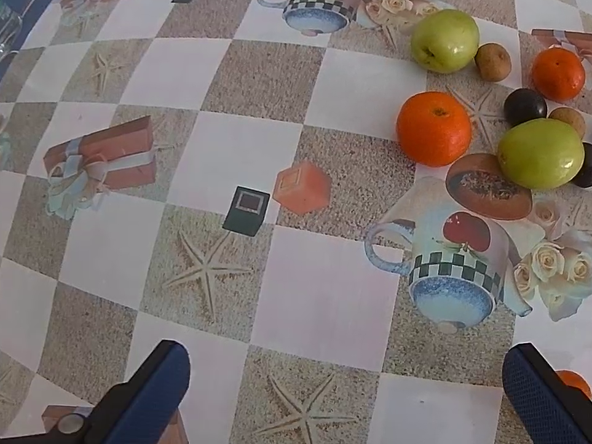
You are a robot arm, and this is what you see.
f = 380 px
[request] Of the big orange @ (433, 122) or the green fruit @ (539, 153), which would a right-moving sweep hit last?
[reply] the green fruit
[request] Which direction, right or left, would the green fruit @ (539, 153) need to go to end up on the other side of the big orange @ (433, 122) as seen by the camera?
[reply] left
